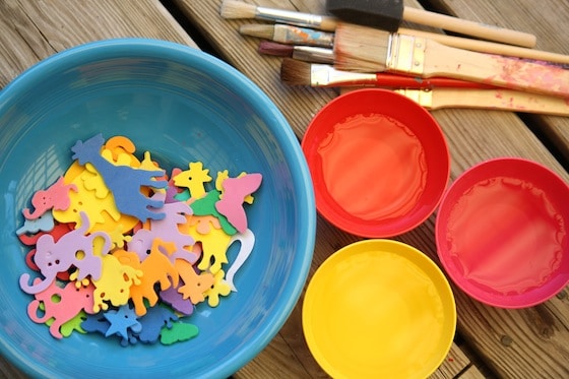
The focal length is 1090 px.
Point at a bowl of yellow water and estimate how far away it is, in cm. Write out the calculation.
Position in the image: (379, 312)
Edge pixels: (304, 310), (454, 316)
Apparent span = √((454 - 304)² + (316 - 310)²) = 150 px
True span ≈ 9.4 cm
Depth = focal length × true span / apparent span = 1090 × 9.4 / 150 = 68.3 cm
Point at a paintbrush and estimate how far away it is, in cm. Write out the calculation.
Position in the image: (358, 78)
Edge pixels: (280, 72), (490, 86)
Apparent span = √((490 - 280)² + (86 - 72)²) = 210 px
True span ≈ 13.0 cm
Depth = focal length × true span / apparent span = 1090 × 13.0 / 210 = 67.5 cm
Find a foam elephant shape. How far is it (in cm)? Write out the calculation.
Position in the image: (66, 256)
Edge pixels: (19, 281), (108, 235)
Apparent span = √((108 - 19)² + (281 - 235)²) = 100 px
True span ≈ 5.8 cm
Depth = focal length × true span / apparent span = 1090 × 5.8 / 100 = 63.2 cm
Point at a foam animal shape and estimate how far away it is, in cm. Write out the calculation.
Position in the image: (123, 180)
Edge pixels: (77, 141), (164, 215)
Apparent span = √((164 - 77)² + (215 - 141)²) = 114 px
True span ≈ 6.6 cm
Depth = focal length × true span / apparent span = 1090 × 6.6 / 114 = 63.1 cm
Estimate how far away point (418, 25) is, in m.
0.691
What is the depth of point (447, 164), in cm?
67.4
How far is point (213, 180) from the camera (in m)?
0.657
